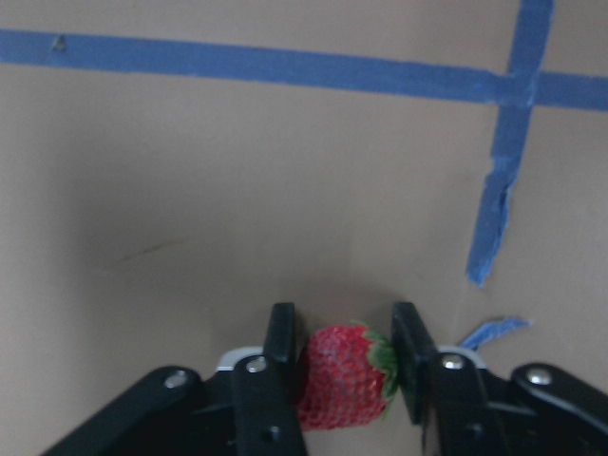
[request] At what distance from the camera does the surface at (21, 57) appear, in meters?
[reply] 0.135m
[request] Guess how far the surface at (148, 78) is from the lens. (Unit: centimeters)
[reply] 13.5cm
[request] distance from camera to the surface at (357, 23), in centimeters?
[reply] 12.9cm
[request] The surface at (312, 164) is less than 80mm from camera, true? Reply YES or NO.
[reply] NO
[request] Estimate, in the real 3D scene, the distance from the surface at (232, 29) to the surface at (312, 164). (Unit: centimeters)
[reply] 4.6cm
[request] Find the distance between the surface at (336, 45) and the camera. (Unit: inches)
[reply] 5.1in
